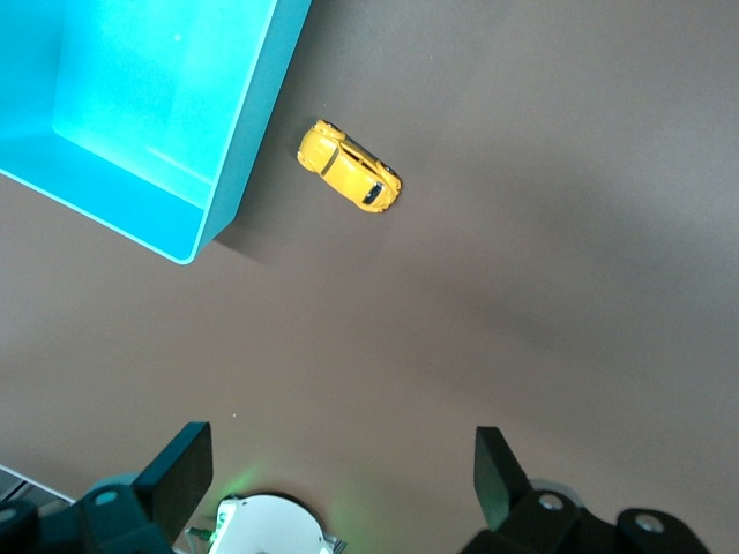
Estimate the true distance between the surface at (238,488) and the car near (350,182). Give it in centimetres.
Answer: 50.7 cm
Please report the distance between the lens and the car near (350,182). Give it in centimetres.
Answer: 41.6 cm
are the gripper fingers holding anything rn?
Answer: No, nothing's between them.
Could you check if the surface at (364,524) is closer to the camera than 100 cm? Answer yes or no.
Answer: yes
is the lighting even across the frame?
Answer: No, there are soft shadows and a faint green glow near the bottom edge.
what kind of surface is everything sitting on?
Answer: A plain, smooth grey-brown surface.
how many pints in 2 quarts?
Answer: 4 pints
